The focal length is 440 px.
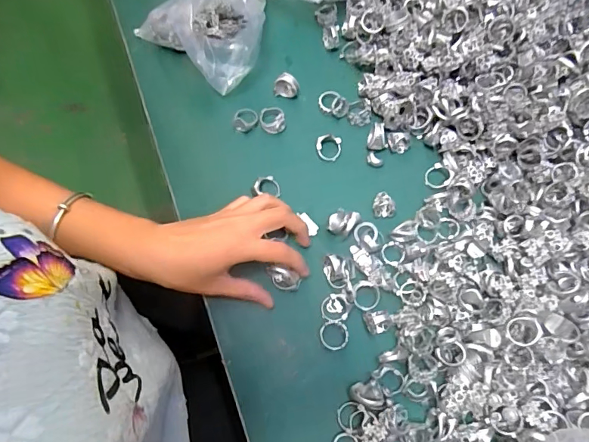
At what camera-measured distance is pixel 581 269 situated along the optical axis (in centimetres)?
36.8

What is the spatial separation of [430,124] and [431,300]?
16.9 centimetres

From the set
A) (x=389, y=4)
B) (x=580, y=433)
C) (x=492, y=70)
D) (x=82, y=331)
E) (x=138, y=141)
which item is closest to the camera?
(x=82, y=331)

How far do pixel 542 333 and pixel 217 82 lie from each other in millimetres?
358

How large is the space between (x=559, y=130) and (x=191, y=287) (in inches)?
14.11

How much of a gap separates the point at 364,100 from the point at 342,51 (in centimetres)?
6.7

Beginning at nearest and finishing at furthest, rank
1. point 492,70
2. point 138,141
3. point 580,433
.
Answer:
point 580,433, point 492,70, point 138,141

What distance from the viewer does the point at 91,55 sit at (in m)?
1.306

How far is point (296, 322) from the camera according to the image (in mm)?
381

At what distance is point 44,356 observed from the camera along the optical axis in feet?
0.670

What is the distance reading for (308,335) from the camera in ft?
1.234

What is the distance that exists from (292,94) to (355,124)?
71 millimetres

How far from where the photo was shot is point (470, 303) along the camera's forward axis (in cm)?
37.9

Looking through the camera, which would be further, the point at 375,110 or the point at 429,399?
the point at 375,110

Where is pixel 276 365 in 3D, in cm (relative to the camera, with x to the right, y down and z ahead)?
(-1.6, 12.1, 36.6)

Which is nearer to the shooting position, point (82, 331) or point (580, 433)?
point (82, 331)

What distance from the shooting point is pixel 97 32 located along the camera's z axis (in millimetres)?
1283

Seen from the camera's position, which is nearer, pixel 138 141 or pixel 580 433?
pixel 580 433

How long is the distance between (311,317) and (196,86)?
0.258 metres

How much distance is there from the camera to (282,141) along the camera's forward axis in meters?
0.447

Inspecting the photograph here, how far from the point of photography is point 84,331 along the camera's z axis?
23.4 cm

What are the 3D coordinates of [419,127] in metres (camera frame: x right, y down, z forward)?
(0.121, -0.090, 0.441)

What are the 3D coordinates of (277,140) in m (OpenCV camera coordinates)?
(-0.018, -0.080, 0.448)
